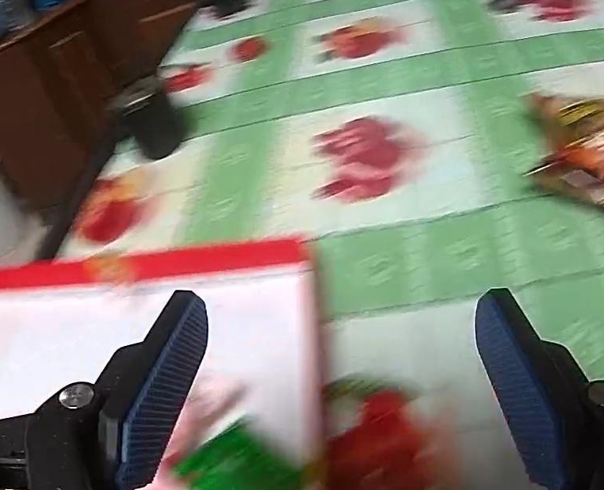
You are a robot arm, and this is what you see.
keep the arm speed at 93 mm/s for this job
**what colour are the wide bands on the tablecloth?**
green

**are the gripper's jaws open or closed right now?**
open

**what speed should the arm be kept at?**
93 mm/s

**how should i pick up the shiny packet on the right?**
gently, so it doesn't get crushed

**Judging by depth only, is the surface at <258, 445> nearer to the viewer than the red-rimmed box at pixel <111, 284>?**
Yes

